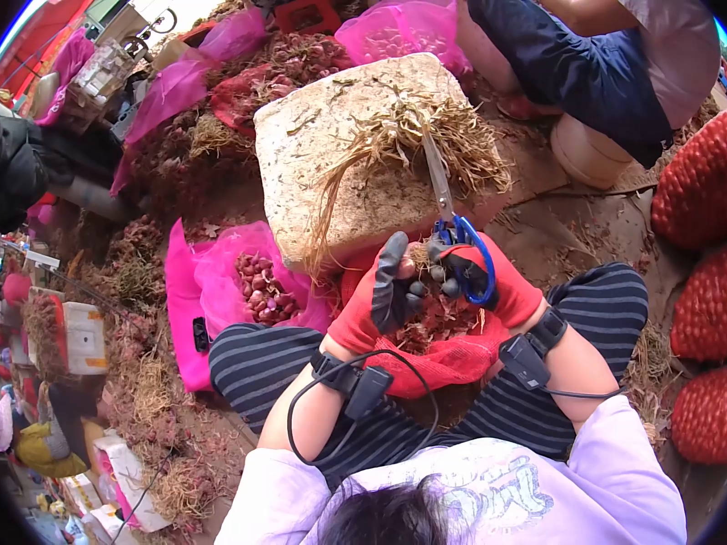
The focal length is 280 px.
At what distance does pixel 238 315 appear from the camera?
654 millimetres

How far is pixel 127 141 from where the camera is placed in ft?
2.665

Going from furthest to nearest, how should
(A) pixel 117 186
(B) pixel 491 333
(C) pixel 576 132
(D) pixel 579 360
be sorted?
(A) pixel 117 186, (C) pixel 576 132, (B) pixel 491 333, (D) pixel 579 360

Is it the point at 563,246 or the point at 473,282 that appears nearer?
the point at 473,282

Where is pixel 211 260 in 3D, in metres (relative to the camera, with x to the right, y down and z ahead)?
(-0.394, -0.030, 0.646)

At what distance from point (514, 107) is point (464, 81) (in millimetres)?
217

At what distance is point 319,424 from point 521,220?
0.747 meters

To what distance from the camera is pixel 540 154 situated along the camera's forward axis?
737mm

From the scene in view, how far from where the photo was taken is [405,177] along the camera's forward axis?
1.508 ft

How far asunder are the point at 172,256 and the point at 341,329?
792mm

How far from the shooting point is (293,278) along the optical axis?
0.632m

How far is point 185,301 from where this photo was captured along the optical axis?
2.609ft

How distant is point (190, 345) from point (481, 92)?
137.6 cm

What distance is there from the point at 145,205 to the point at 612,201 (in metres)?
2.054

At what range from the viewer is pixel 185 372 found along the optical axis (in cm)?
77.6

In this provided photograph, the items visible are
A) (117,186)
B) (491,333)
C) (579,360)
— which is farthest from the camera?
(117,186)

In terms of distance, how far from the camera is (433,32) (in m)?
0.664

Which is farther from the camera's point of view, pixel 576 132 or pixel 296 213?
pixel 576 132

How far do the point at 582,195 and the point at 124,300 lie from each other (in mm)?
1836

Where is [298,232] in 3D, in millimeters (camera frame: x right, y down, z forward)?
(-117, -71, 490)

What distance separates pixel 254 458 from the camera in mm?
263

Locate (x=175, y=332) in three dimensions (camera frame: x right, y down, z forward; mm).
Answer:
(-651, 211, 792)
